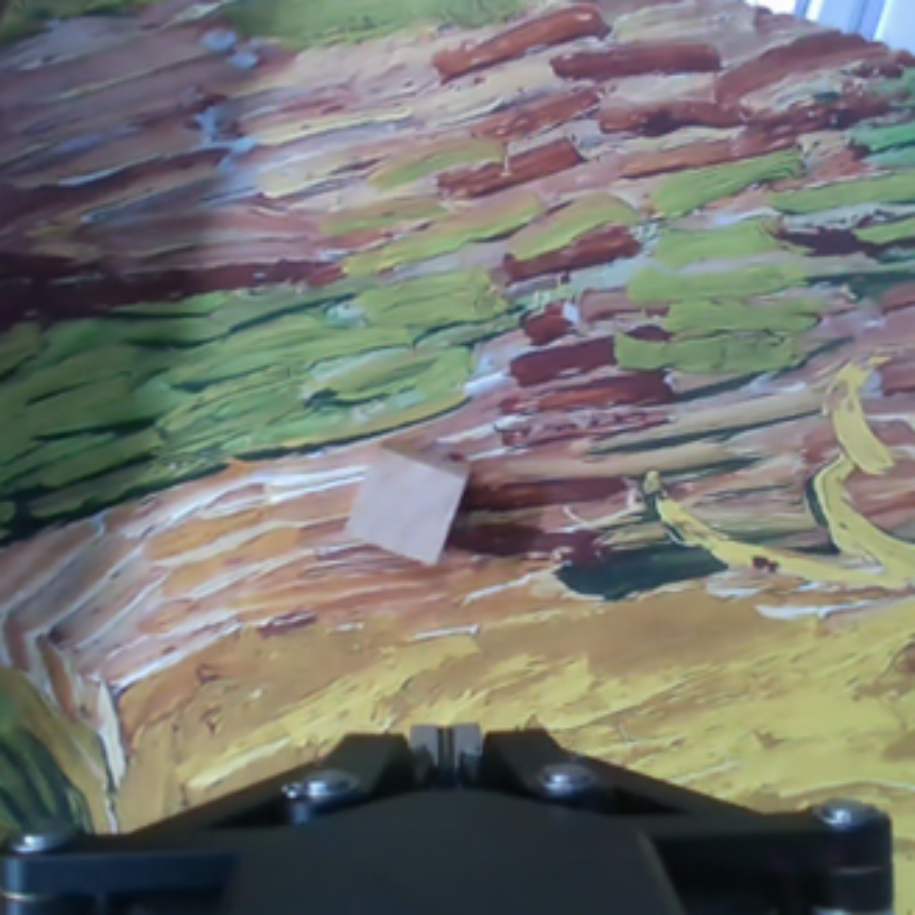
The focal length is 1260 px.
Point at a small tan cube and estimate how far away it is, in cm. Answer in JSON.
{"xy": [408, 500], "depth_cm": 39.3}
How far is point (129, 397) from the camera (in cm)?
42.5
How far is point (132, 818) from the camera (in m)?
0.428
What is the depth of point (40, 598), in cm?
42.7
